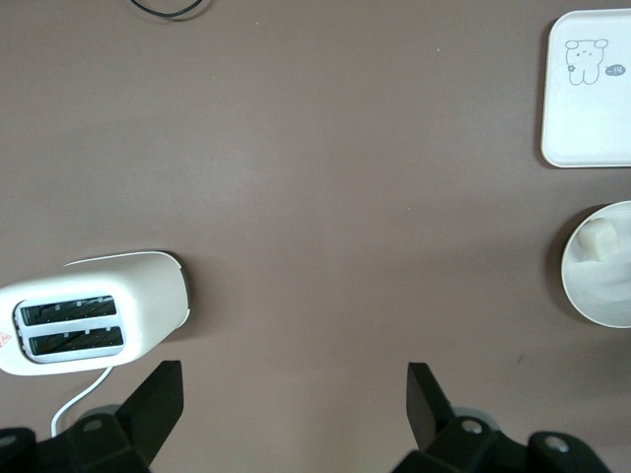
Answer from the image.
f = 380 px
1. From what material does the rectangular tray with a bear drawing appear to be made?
White plastic, apparently
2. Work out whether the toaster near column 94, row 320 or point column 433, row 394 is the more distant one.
toaster near column 94, row 320
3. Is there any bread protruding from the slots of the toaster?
No, there is no bread protruding from the slots.
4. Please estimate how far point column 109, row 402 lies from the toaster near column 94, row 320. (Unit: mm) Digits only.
254
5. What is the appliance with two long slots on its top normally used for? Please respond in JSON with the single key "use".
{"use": "toasting slices of bread"}
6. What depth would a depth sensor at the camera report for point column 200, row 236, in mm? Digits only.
625
